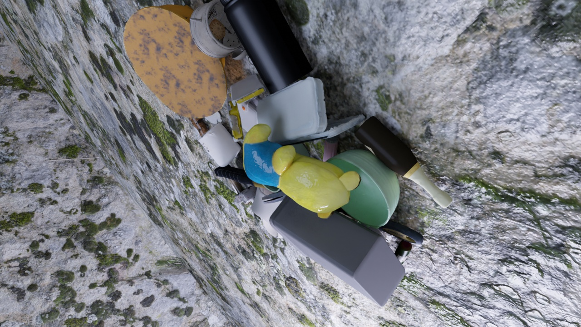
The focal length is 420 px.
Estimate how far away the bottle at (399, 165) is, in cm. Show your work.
Opposite edges: (362, 123), (449, 205)
Actual span across the line of sight ≈ 19.2 cm
Span in the image = √((449 − 362)² + (205 − 123)²) = 120 px
Distance = focal length × actual span ÷ span in the image = 420 × 19.2 ÷ 120 = 67.2 cm
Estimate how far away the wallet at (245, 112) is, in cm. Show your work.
Opposite edges: (234, 101), (246, 132)
Actual span across the line of sight ≈ 7.7 cm
Span in the image = √((246 − 234)² + (132 − 101)²) = 33 px
Distance = focal length × actual span ÷ span in the image = 420 × 7.7 ÷ 33 = 98.0 cm
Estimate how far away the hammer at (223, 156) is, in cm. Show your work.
Opposite edges: (200, 118), (249, 202)
Actual span across the line of sight ≈ 28.3 cm
Span in the image = √((249 − 200)² + (202 − 118)²) = 97 px
Distance = focal length × actual span ÷ span in the image = 420 × 28.3 ÷ 97 = 122.5 cm
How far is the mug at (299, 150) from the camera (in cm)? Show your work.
Opposite edges: (304, 145), (267, 189)
Actual span across the line of sight ≈ 12.3 cm
Span in the image = √((304 − 267)² + (189 − 145)²) = 57 px
Distance = focal length × actual span ÷ span in the image = 420 × 12.3 ÷ 57 = 90.6 cm
